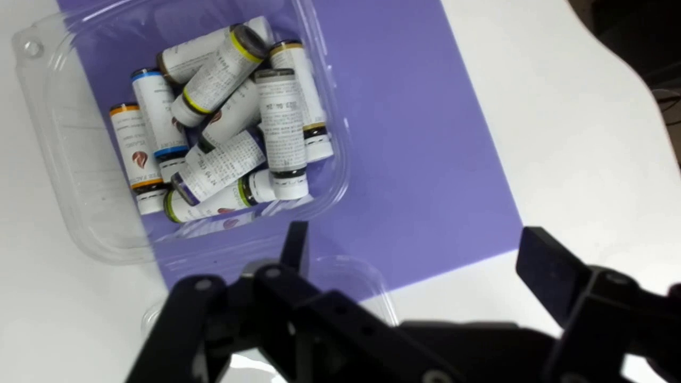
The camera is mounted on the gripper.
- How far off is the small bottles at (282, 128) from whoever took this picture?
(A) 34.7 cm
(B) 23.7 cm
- B
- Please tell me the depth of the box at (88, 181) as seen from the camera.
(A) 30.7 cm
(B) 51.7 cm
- A
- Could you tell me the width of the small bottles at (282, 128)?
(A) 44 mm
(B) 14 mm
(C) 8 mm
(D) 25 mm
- D
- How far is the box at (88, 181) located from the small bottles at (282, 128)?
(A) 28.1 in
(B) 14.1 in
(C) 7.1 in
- C
